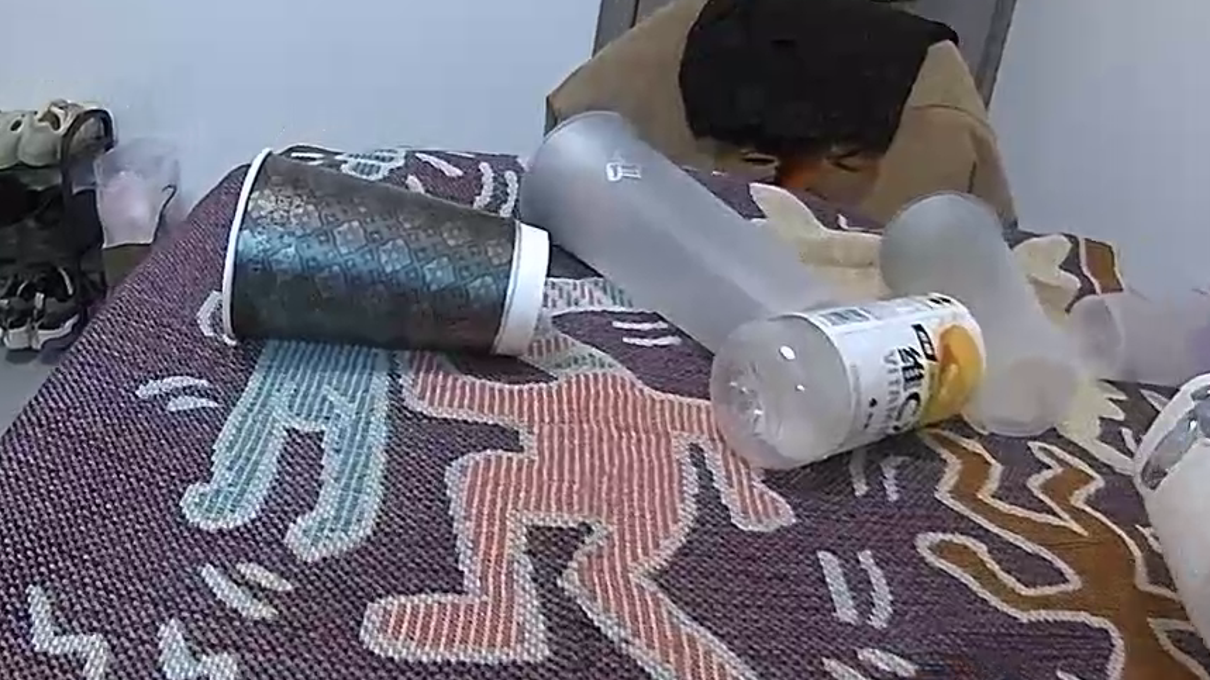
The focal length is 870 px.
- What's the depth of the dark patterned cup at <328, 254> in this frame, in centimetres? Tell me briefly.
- Roughly 33.8 cm.
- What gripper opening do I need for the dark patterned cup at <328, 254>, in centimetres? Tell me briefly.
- 7.0 cm wide.
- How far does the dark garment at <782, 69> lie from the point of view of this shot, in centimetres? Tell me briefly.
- Close to 97.3 cm.
